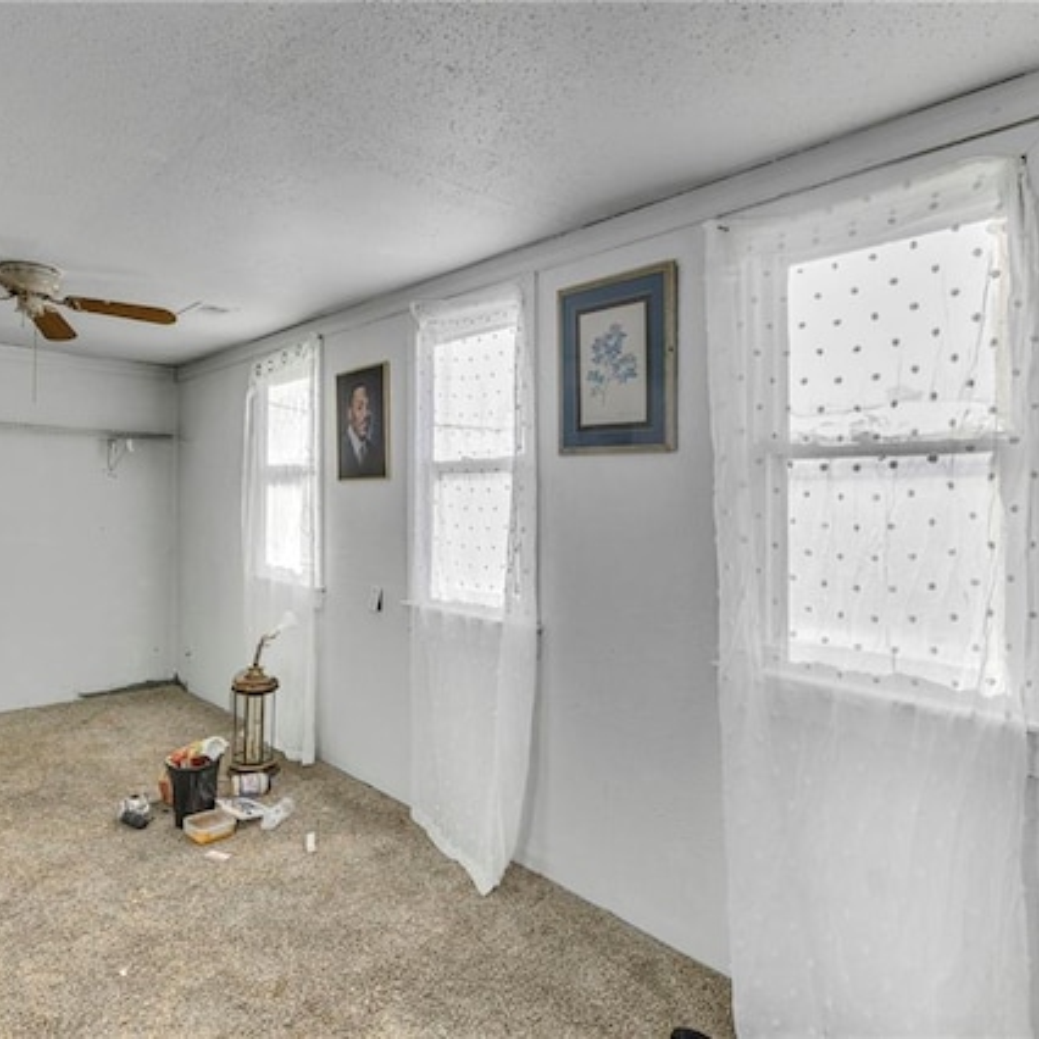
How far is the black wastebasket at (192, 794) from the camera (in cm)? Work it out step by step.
Opposite edges: (182, 766), (182, 829)
Physical size ~ 27.1 cm
Size in the image = 829 - 766 = 63 px
Focal length ~ 760 px
Depth = focal length * physical size / size in the image = 760 * 27.1 / 63 = 326.9 cm
